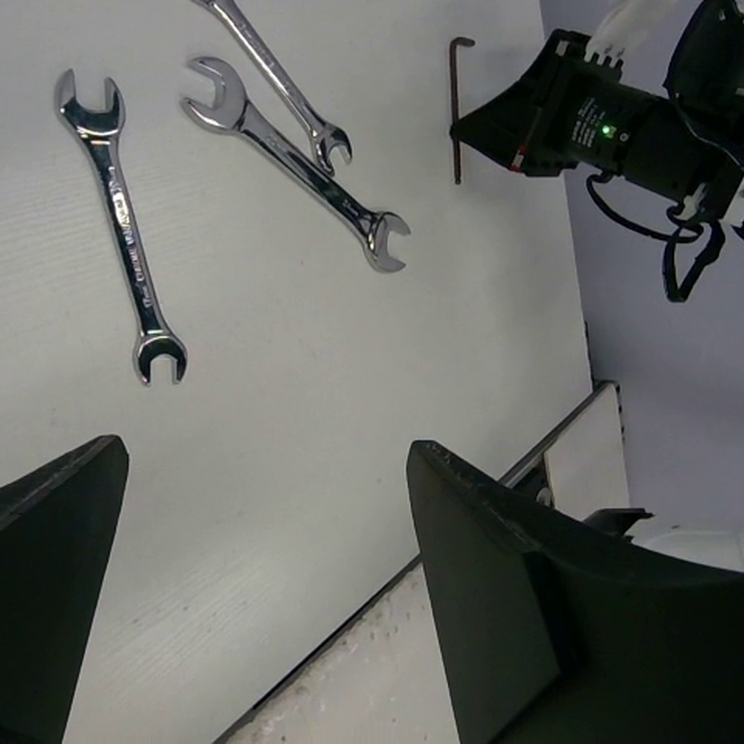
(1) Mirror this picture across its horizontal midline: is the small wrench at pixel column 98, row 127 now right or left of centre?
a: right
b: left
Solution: b
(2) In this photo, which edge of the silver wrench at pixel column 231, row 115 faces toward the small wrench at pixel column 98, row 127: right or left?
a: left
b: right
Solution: a
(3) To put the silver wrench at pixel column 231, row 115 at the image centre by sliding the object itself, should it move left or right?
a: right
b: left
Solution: a
